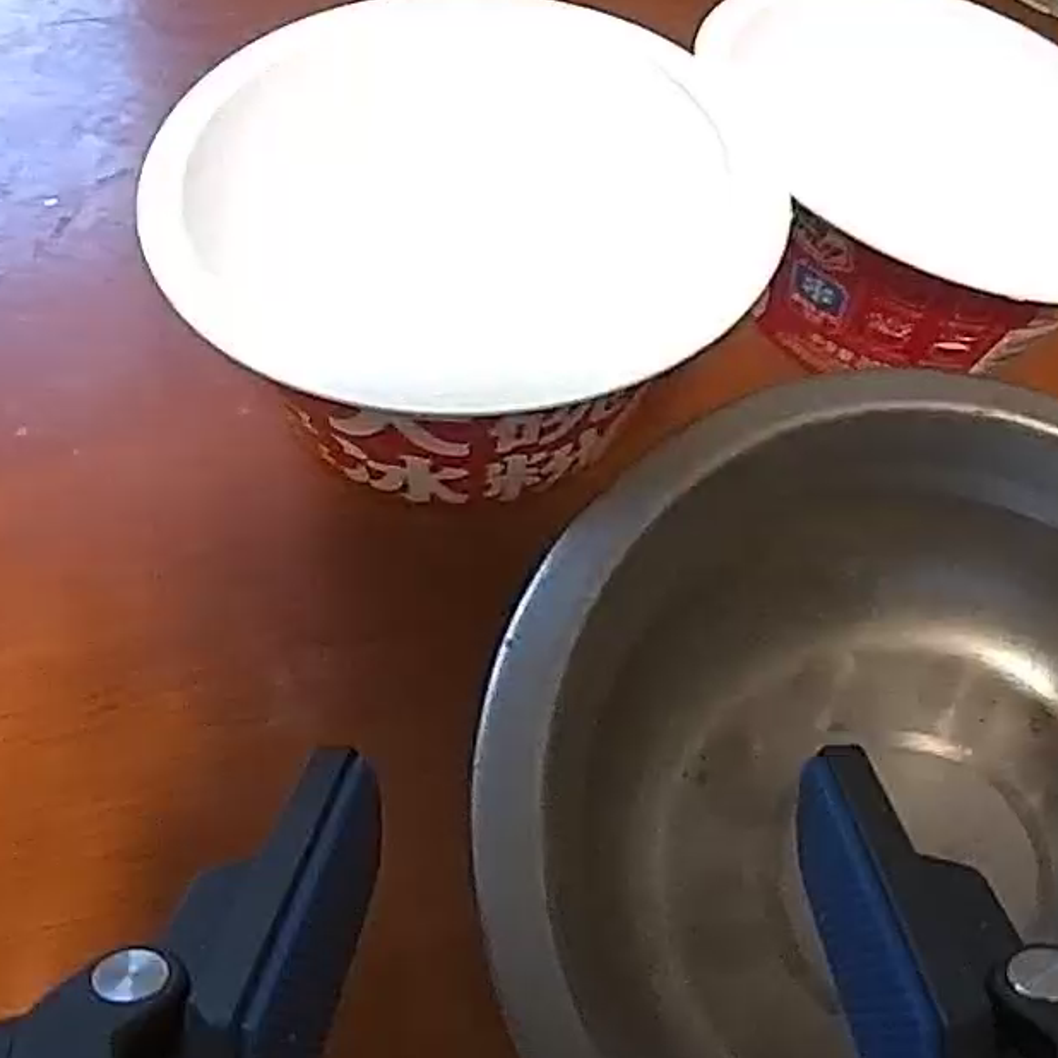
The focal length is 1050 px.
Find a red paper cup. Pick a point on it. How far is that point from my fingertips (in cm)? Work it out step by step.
Where the fingertips would meet: at (595, 774), depth ≈ 13.1 cm
Red paper cup: at (422, 459), depth ≈ 16.7 cm
Forward = object depth − fingertip depth = 16.7 − 13.1 = 3.6 cm
Right of the fingertips ≈ -2.8 cm
Down from the fingertips ≈ -4.1 cm
Straight-line distance = √(forward² + right² + down²) = √(3.6² + (-2.8)² + (-4.1)²) = 6.1 cm
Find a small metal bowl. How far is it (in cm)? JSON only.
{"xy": [973, 584], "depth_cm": 16.3}
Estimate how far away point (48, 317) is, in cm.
20.4
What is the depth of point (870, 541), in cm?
16.0
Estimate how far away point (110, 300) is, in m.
0.209
